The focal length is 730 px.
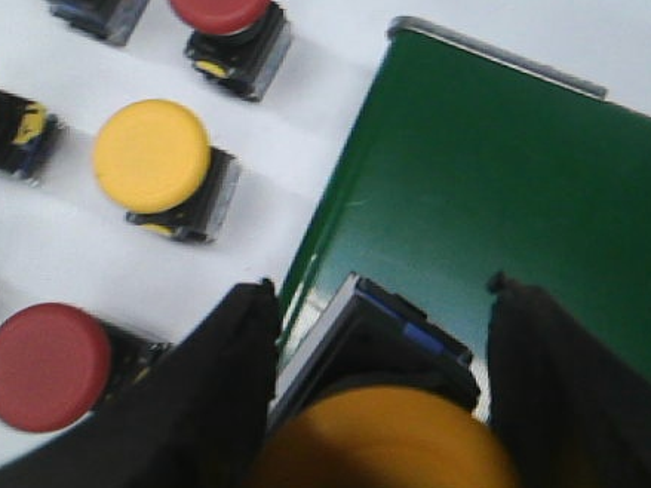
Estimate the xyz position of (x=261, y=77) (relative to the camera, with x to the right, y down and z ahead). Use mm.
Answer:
(-27, -70, 305)

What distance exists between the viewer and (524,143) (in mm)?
245

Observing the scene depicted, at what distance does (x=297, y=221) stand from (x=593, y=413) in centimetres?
23.7

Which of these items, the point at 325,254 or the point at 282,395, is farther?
the point at 325,254

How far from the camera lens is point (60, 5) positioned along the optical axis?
11.88 inches

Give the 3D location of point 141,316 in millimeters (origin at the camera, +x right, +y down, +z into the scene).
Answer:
(-75, 29, 312)

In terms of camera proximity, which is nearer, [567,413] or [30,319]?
[567,413]

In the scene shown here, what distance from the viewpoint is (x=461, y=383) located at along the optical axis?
145 mm

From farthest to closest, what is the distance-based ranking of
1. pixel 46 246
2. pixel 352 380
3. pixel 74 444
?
pixel 46 246 → pixel 352 380 → pixel 74 444

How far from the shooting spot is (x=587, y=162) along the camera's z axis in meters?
0.243

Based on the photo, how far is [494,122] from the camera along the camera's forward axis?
24.6 centimetres

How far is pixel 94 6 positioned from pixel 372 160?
5.40 inches

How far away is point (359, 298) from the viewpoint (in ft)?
0.495

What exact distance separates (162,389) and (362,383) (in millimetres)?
52

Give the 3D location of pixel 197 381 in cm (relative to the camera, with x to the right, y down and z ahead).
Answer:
(-1.5, 1.6, 9.2)

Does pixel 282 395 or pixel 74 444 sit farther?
pixel 282 395

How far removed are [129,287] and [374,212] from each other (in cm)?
12.3

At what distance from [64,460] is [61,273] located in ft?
0.839

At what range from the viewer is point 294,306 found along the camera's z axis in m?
0.243

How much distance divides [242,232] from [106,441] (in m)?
0.238

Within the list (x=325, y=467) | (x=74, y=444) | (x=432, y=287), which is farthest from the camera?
(x=432, y=287)

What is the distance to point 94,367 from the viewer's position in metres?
0.237

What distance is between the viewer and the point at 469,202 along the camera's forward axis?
0.243 metres
